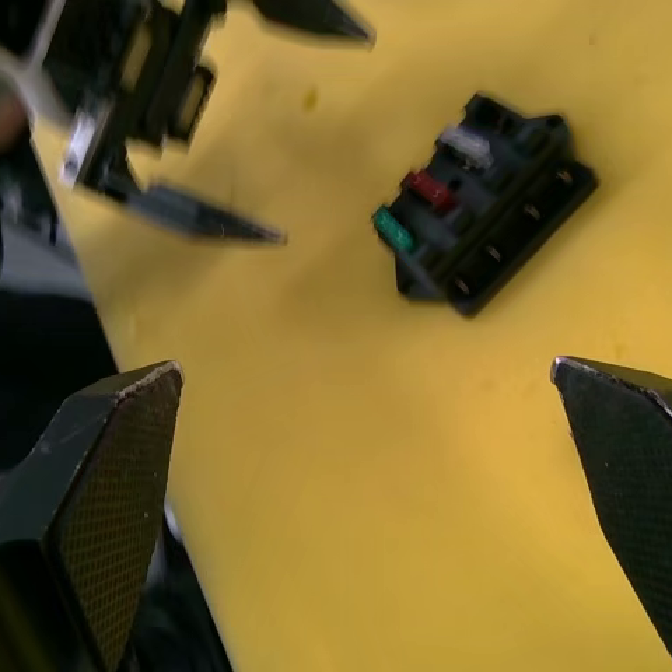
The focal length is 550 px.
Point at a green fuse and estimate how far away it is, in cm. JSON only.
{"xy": [387, 224], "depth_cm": 19.3}
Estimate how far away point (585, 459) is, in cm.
9.3
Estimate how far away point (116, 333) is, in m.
0.340
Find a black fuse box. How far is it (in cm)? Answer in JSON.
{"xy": [503, 181], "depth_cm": 17.7}
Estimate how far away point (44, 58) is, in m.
0.190
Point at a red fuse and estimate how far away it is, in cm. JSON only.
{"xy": [427, 188], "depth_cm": 18.6}
